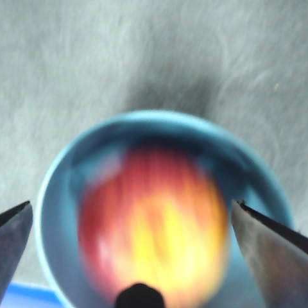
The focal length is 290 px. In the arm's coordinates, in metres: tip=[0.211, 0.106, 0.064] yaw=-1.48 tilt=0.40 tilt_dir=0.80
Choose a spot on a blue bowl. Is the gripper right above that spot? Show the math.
Blue bowl: at (54, 192)
Where the gripper would land: (135, 208)
Error right in the picture ≈ -0.045 m
Error up in the picture ≈ 0.004 m
Picture right, in the arm's axes = (cos(yaw), sin(yaw)) = (cos(-1.48), sin(-1.48)) = (0.091, -0.996)
Picture up, in the arm's axes = (-sin(yaw), cos(yaw)) = (0.996, 0.091)
Move = error right * picture right + error up * picture up = -0.045 * (0.091, -0.996) + 0.004 * (0.996, 0.091) = (0.000, 0.045) m
Target = tip + move = (0.211, 0.106) + (0.000, 0.045) = (0.211, 0.151) m
Length of the move = sqrt(0.000^2 + 0.045^2) = 0.045 m
Lined up (within 0.02 m)? 0.045 >= 0.02, so no
